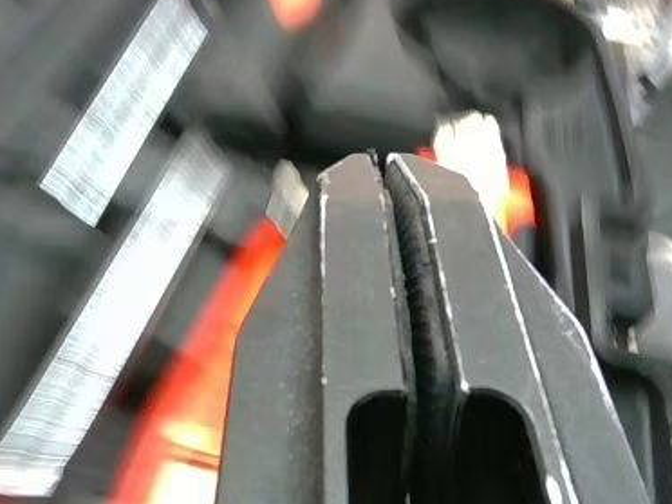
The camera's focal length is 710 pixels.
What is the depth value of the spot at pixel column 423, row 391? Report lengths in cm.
6.2 cm.
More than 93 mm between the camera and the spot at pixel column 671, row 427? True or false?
True.
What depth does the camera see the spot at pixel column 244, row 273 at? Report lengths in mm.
155 mm.
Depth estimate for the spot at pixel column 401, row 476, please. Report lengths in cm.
6.3 cm.
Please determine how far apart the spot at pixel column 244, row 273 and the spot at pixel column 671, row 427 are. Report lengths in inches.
3.7 in.
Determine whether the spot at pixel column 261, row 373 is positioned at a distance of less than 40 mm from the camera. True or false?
False.
